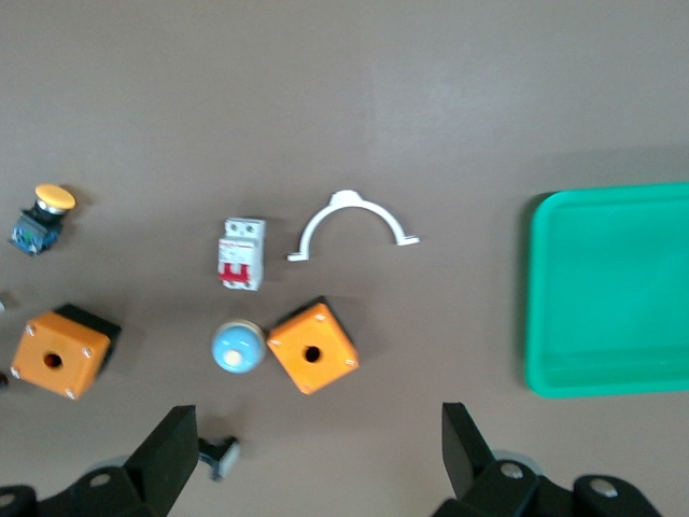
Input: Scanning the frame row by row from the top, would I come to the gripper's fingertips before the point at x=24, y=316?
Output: No.
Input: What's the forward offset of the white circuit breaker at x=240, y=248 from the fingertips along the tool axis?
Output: About 0.285 m, forward only.
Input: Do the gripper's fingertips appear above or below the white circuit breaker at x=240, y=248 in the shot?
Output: In the shot, the gripper's fingertips are below the white circuit breaker at x=240, y=248.
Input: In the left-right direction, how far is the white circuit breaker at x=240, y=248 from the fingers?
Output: Probably 0.099 m to the left.
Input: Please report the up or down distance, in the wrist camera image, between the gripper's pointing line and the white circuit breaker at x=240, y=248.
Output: Shift 0.040 m up to line up.
